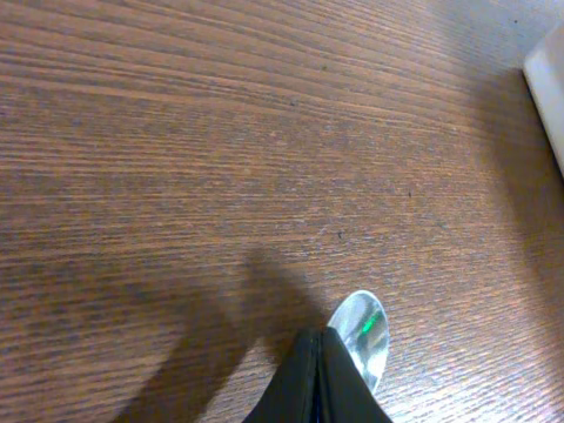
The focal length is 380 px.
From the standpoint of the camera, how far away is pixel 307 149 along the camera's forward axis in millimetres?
135

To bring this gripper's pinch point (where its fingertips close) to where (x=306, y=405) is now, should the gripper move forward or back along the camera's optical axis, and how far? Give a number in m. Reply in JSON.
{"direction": "back", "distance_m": 0.034}

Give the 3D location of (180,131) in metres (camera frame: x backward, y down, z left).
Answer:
(-0.117, -0.024, 0.030)

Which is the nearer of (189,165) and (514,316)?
(189,165)

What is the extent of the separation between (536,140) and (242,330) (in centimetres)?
20.1

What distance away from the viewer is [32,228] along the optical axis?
0.311ft

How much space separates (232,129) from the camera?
12.5cm

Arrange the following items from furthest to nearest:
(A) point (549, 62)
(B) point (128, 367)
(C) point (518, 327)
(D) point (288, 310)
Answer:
(A) point (549, 62)
(C) point (518, 327)
(D) point (288, 310)
(B) point (128, 367)

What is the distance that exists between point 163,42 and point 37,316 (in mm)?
86

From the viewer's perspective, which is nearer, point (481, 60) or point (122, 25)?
point (122, 25)

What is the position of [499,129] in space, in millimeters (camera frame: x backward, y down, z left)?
(-193, -44, -117)

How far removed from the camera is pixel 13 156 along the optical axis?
0.10 m

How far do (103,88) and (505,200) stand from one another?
0.571 ft

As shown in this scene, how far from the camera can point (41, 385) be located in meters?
0.09

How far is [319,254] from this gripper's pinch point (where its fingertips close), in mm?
35

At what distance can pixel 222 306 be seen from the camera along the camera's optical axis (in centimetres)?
10.7

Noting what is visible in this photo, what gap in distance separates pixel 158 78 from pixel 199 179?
34 mm

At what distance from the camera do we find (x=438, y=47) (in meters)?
0.19

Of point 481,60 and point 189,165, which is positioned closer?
point 189,165

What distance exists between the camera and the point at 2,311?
0.09 metres

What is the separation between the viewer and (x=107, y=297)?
96mm

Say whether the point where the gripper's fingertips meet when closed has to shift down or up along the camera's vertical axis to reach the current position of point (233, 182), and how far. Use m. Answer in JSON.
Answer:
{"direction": "up", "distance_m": 0.043}

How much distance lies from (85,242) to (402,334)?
0.329 ft

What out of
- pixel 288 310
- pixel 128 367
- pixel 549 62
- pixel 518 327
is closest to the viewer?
pixel 128 367

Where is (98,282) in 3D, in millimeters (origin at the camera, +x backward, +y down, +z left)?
(-96, 17, 44)

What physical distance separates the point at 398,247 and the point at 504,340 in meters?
0.06

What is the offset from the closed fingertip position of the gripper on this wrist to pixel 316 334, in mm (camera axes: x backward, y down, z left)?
(7, -6, 1)
